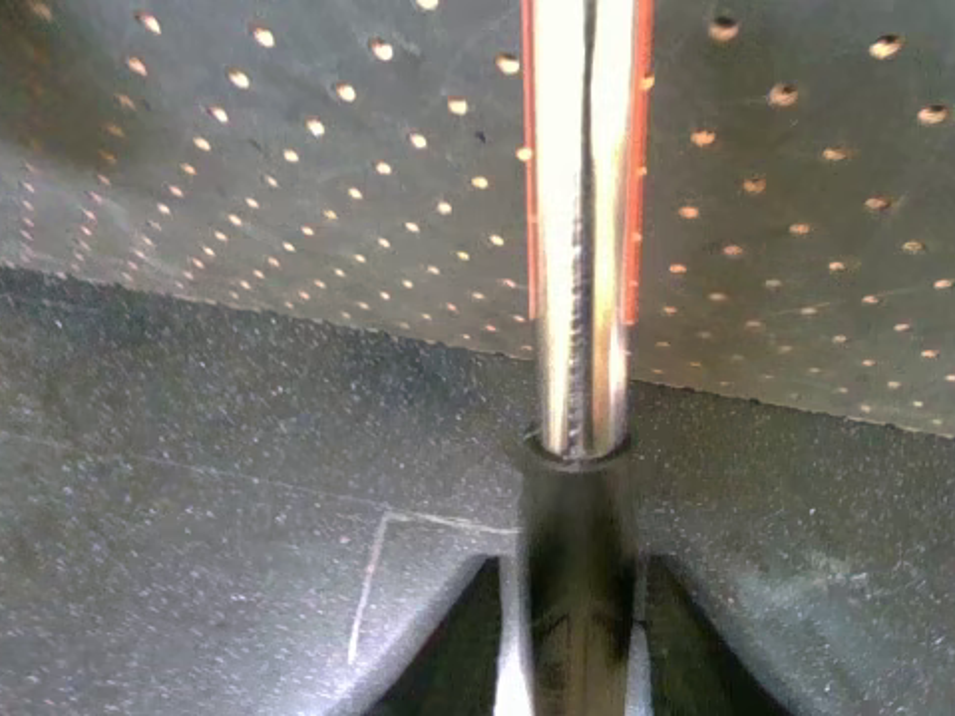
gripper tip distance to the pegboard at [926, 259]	11.0 centimetres.
